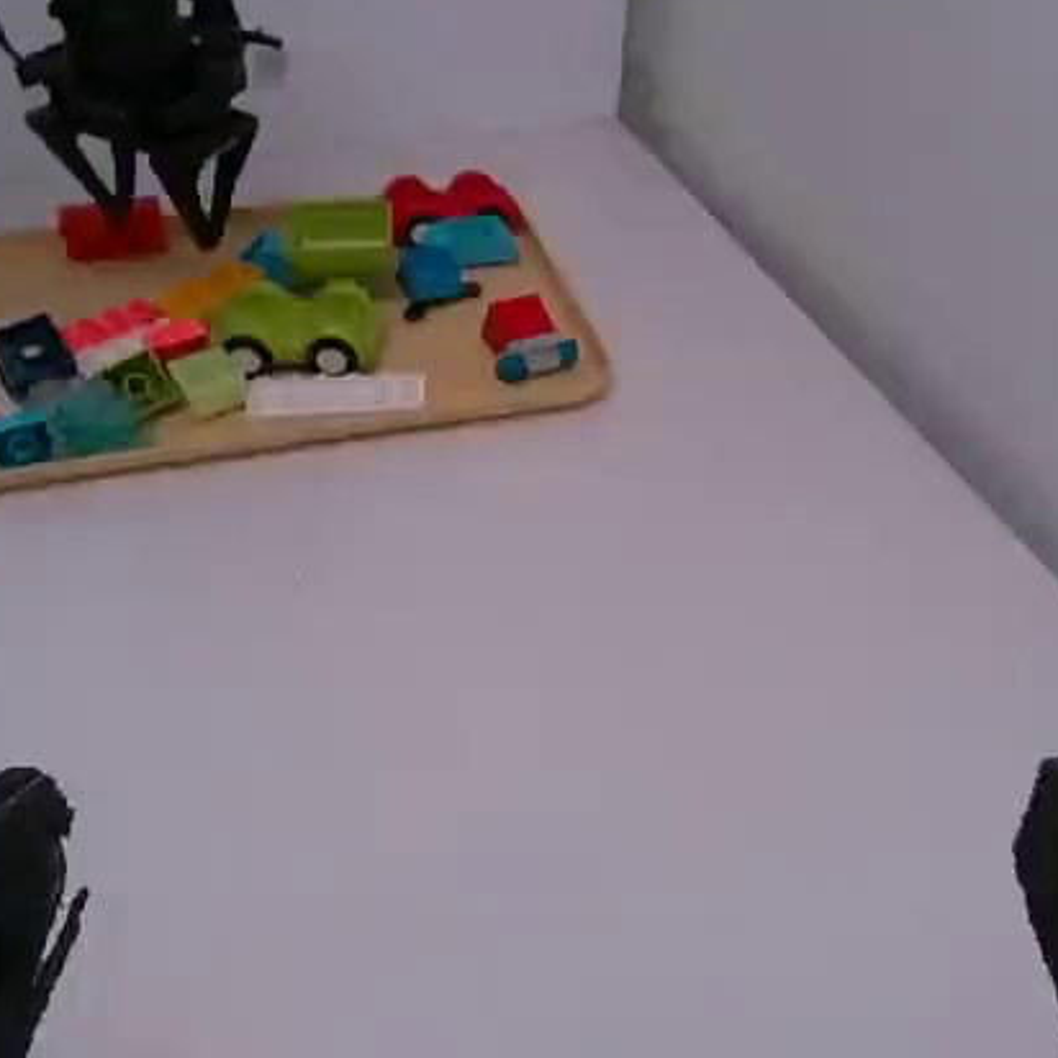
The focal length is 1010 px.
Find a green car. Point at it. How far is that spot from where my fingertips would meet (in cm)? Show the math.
Where the fingertips would meet: at (549, 822), depth ≈ 9.5 cm
Green car: at (329, 332), depth ≈ 56.8 cm
Forward = object depth − fingertip depth = 56.8 − 9.5 = 47.3 cm
Right of the fingertips ≈ -12.0 cm
Down from the fingertips ≈ -10.3 cm
Total distance = √(forward² + right² + down²) = √(47.3² + (-12.0)² + (-10.3)²) = 49.9 cm
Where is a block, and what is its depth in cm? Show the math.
Pixel: (211, 383)
Opposite edges: (194, 354), (227, 412)
Size in pixels = √((227 − 194)² + (412 − 354)²) = 67 px
Physical size ≈ 3.7 cm
Depth = focal length × physical size ÷ size in pixels = 1010 × 3.7 ÷ 67 = 55.8 cm
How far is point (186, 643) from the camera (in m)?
0.430
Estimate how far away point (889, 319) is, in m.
0.613
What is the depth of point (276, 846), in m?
0.360
